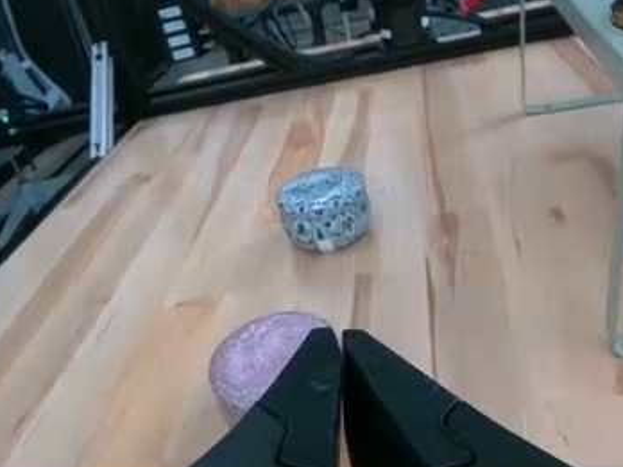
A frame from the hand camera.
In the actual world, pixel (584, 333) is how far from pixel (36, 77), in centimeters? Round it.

263

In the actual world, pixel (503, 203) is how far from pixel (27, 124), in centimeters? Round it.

70

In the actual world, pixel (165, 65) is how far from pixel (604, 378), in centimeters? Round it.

68

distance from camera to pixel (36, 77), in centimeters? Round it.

246

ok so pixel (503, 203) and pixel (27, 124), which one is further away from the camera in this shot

pixel (27, 124)

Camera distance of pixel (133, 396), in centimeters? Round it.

32

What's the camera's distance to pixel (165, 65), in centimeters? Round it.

78

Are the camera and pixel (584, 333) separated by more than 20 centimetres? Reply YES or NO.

YES

